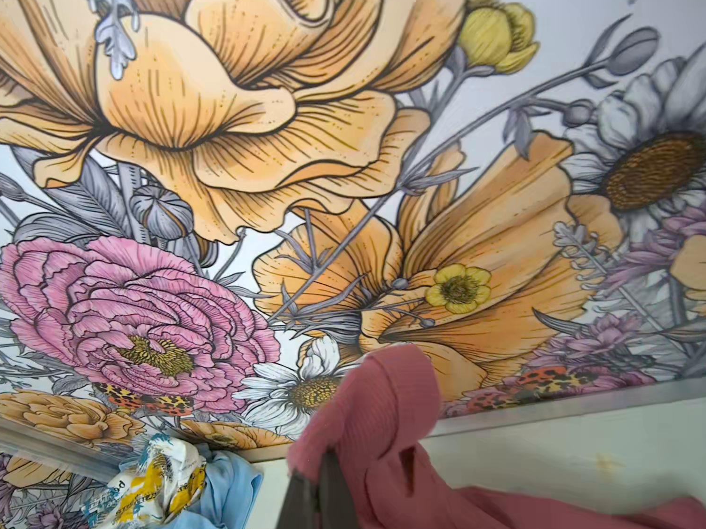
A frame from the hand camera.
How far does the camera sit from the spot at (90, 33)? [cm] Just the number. 17.2
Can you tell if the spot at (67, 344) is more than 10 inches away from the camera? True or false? true
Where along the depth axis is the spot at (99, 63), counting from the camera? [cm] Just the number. 18.0
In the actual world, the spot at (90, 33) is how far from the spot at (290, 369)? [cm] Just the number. 35.1
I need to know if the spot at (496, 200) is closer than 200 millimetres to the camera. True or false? false
